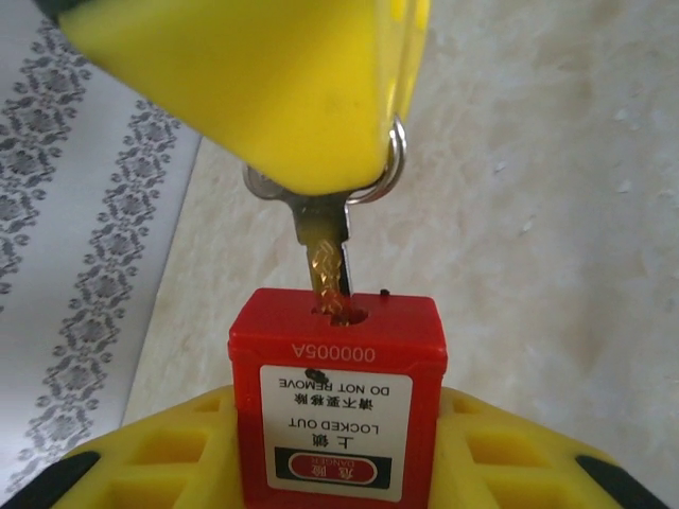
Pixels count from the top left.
sensor-to-spot at pixel column 560, row 239 distance: 10 inches.
the spot at pixel column 541, row 322 depth value: 9 inches.
more distant of the spot at pixel column 264, row 19 / the spot at pixel column 490, row 244: The spot at pixel column 490, row 244.
measured distance the spot at pixel column 541, row 322 to the spot at pixel column 143, row 432: 9 inches.
distance the spot at pixel column 264, row 19 to the spot at pixel column 490, row 244: 10 inches.
depth of the spot at pixel column 418, row 237: 13 inches.
